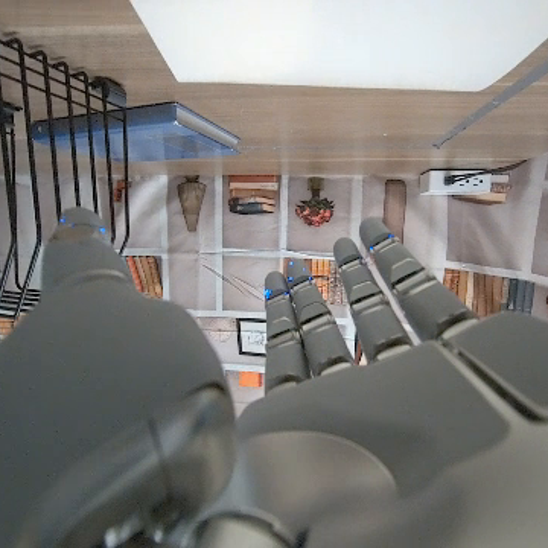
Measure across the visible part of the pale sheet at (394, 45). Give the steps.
True size ~ 30.2 cm
Endpoints: (156, 45), (539, 45)
Apparent size = 539 - 156 = 383 px
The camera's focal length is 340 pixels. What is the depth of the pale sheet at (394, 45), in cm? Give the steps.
Distance = focal length * true size / apparent size = 340 * 30.2 / 383 = 26.8 cm
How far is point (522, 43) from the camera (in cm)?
25.9
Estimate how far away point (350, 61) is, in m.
0.290
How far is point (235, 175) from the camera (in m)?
0.870
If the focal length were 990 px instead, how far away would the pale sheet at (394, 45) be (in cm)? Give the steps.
Distance = focal length * true size / apparent size = 990 * 30.2 / 383 = 78.1 cm
